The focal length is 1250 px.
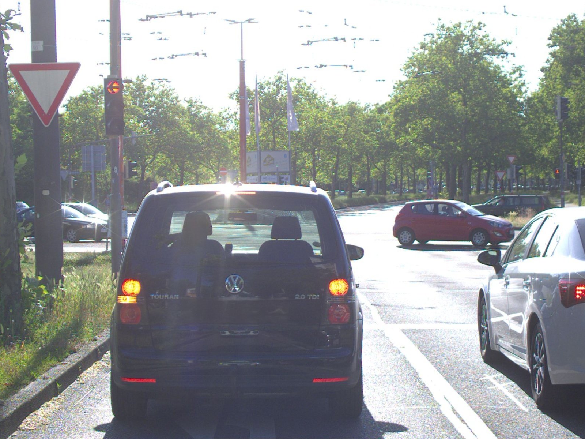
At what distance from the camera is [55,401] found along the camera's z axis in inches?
355

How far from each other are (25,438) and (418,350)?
5632 millimetres

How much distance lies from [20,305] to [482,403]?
5122 mm

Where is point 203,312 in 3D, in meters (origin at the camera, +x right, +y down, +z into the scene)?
(-0.54, 0.56, 7.64)

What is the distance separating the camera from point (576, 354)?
8.45 metres

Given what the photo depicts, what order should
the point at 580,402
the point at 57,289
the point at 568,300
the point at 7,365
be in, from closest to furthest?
the point at 568,300, the point at 580,402, the point at 7,365, the point at 57,289

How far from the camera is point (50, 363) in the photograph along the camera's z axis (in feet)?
34.4

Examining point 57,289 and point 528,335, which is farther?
point 57,289

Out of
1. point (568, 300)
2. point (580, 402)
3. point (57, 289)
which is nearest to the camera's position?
point (568, 300)

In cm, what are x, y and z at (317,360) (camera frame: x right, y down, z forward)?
(16, 88, 793)

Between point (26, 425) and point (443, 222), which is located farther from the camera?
point (443, 222)

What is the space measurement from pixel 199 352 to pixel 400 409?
2.02m

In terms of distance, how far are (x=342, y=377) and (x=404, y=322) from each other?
768cm

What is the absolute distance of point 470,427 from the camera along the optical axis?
27.7 feet

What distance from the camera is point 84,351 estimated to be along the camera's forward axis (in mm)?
11311

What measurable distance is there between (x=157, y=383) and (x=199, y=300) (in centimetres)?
59

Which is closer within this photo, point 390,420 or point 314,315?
point 314,315

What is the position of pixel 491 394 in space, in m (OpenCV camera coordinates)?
(1.56, 1.36, 9.84)

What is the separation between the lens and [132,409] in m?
8.11

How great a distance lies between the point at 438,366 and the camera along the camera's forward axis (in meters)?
11.5

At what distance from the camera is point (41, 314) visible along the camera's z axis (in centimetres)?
1213

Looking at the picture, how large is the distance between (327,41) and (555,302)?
22117 mm

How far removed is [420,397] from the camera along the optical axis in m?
9.67
